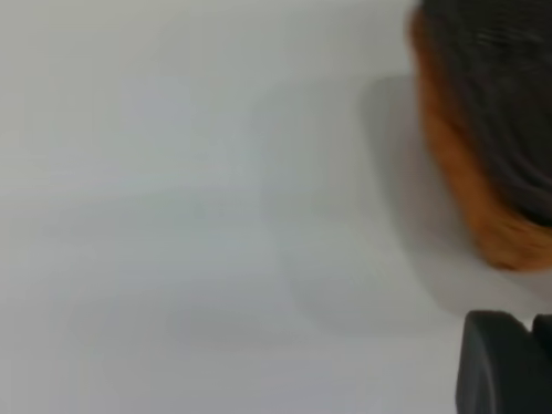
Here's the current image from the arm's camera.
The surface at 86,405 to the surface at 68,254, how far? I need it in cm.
roughly 9.5 centimetres

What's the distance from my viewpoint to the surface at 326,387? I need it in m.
0.385 metres, roughly.

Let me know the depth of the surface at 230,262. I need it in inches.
I'd estimate 16.6 inches.

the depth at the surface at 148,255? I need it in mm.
I'd estimate 418 millimetres.

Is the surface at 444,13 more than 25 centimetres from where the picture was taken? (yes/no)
yes

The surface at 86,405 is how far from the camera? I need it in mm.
About 368 millimetres.

